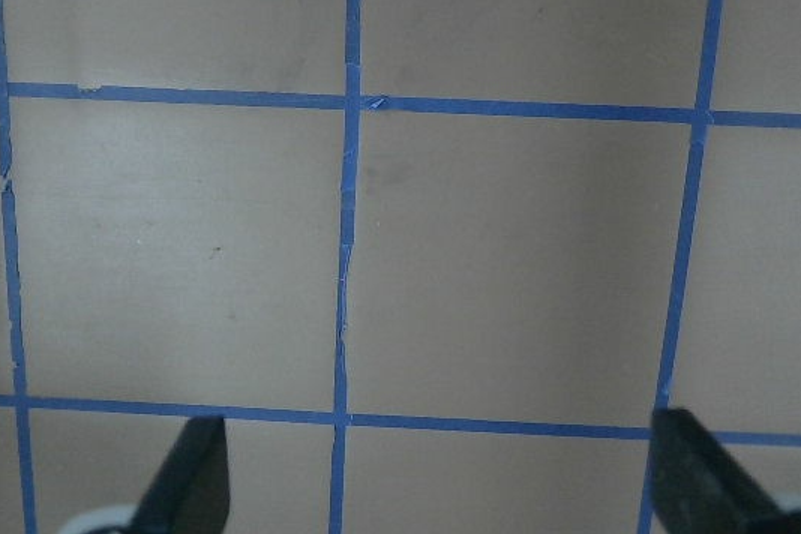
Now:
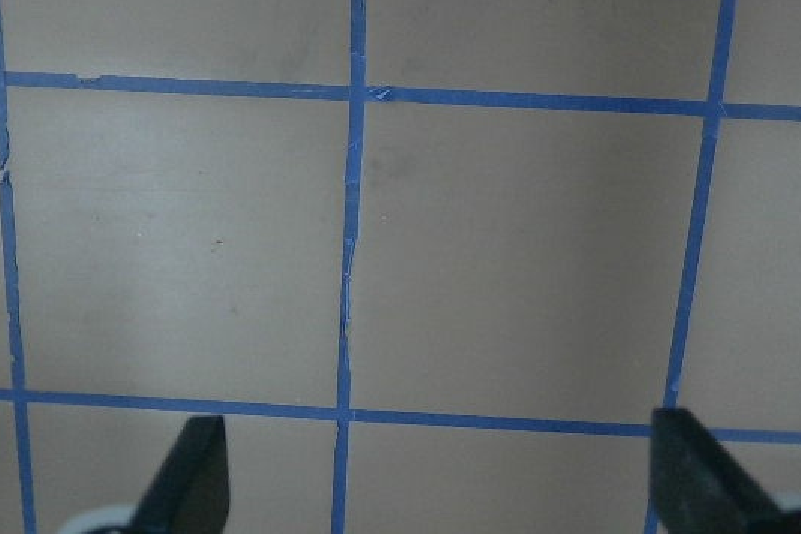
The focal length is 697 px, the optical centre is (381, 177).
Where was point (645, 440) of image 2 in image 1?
[641, 441]
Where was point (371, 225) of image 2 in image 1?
[366, 232]
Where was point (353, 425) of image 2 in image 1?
[350, 429]
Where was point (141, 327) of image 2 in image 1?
[141, 333]
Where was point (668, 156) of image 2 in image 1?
[657, 163]
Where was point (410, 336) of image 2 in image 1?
[405, 341]
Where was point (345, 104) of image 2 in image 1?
[341, 113]
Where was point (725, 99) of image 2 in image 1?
[712, 107]
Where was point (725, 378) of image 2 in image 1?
[715, 381]
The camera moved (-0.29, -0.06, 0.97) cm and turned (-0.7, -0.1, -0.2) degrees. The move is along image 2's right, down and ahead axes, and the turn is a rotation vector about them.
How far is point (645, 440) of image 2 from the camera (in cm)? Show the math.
In image 1: (641, 441)
Lens distortion: small
With the camera's turn undone = (641, 441) rotated by (0.7, 0.1, 0.2) degrees = (640, 432)
Parallax in y = 432 - 440 = -8 px, too small to triangulate
Depth by eye ≈ 51.4 cm
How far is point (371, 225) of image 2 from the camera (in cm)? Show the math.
In image 1: (366, 232)
Lens distortion: small
With the camera's turn undone = (366, 232) rotated by (0.7, 0.1, 0.2) degrees = (367, 223)
Parallax in x = 367 - 371 = -4 px, too small to triangulate
Depth by eye ≈ 48.7 cm
